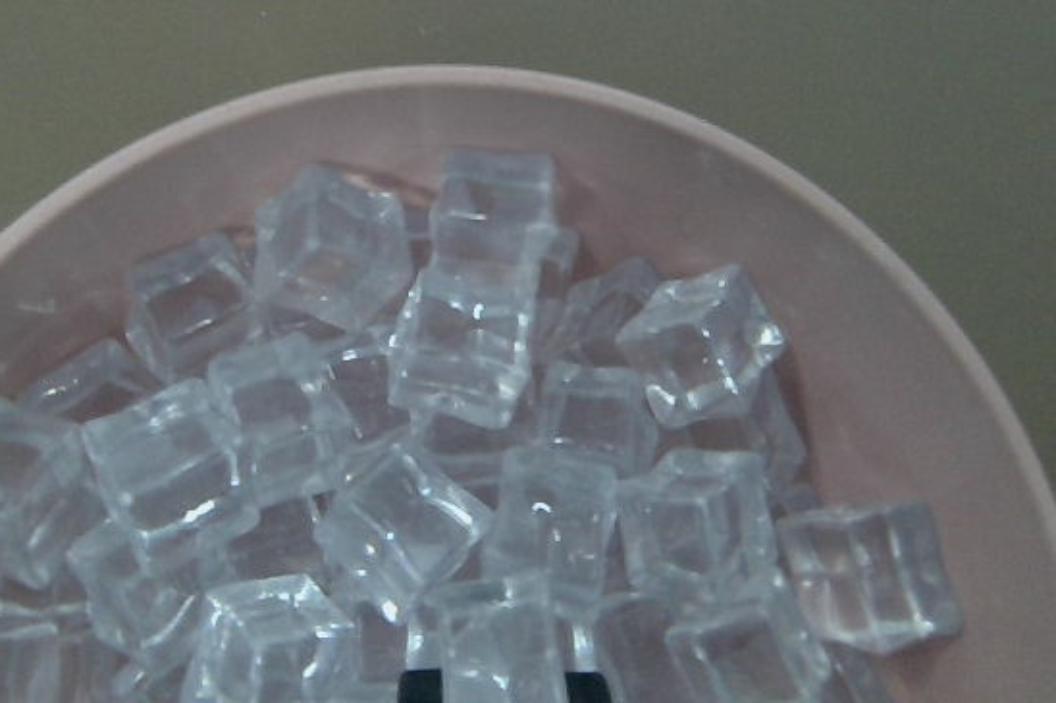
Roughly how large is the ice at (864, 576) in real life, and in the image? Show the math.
Real size ≈ 2.7 cm
Edges: (797, 596), (938, 555)
Apparent size = √((938 - 797)² + (596 - 555)²) = 147 px
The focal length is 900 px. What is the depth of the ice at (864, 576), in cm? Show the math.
Depth = focal length × real size / apparent size = 900 × 2.7 / 147 = 16.5 cm
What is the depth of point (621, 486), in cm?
17.4
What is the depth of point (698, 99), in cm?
25.9
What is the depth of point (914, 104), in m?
0.265
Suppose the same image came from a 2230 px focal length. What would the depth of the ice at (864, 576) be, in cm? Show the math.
Depth = focal length × real size / apparent size = 2230 × 2.7 / 147 = 41.0 cm
